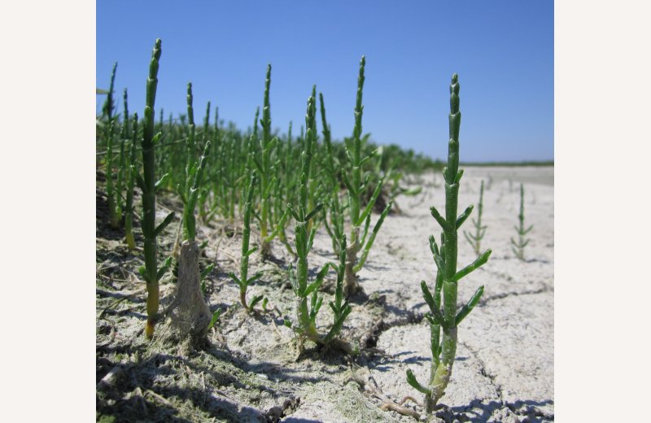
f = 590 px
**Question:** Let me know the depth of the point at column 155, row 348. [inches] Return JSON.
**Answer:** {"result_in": 10.5}

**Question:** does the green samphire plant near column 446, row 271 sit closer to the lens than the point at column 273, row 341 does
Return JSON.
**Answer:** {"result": true}

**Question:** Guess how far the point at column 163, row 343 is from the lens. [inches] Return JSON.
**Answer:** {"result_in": 10.7}

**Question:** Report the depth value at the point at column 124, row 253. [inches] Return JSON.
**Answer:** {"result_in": 14.4}

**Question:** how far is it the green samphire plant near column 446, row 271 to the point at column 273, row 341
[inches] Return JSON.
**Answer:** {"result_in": 4.3}

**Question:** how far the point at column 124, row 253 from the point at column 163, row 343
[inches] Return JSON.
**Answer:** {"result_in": 4.4}

